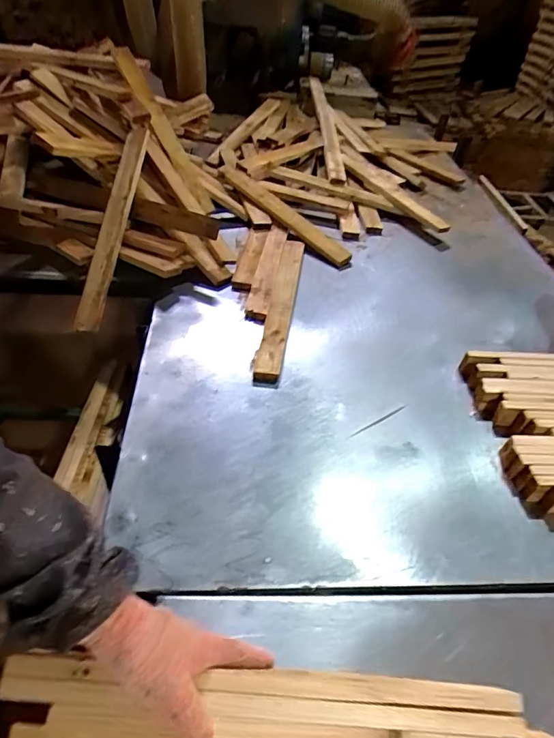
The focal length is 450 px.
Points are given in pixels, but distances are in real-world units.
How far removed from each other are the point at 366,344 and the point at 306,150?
0.89 m

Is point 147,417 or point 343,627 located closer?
point 343,627

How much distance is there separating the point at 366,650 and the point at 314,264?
0.85m

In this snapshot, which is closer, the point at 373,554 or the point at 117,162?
the point at 373,554

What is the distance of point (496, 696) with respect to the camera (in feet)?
1.48

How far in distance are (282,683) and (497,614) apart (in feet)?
0.99

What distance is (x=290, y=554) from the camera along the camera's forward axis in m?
0.59

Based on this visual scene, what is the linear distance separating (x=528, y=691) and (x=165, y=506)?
1.585 ft

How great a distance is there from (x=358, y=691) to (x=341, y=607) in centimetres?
12.4

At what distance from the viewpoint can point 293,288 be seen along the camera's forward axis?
3.208ft

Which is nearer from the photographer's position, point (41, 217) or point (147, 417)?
point (147, 417)

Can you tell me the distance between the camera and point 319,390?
2.674 feet

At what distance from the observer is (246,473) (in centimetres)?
68.1

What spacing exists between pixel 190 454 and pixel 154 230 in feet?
1.99

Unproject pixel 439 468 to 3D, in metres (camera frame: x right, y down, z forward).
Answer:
(0.256, 0.156, 0.715)

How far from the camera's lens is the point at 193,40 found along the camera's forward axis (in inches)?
67.25

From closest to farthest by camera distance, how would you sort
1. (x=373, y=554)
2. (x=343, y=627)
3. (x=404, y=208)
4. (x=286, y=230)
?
1. (x=343, y=627)
2. (x=373, y=554)
3. (x=286, y=230)
4. (x=404, y=208)

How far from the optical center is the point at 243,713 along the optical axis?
16.56 inches

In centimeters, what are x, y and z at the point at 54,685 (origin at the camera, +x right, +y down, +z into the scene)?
(-20.4, 29.0, 41.6)

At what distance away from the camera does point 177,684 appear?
0.40 m

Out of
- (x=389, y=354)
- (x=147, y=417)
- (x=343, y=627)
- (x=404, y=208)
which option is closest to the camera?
(x=343, y=627)

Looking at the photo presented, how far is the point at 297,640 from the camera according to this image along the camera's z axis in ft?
1.74

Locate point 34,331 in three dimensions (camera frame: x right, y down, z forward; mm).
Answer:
(-1052, -161, 1971)
